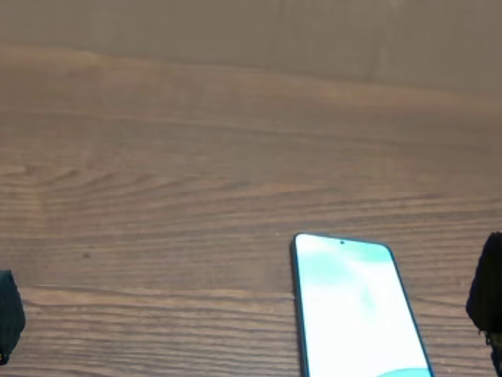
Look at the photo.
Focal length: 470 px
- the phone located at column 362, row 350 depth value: 27.4 cm
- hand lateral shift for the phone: right by 7.8 cm
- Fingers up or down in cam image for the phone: down
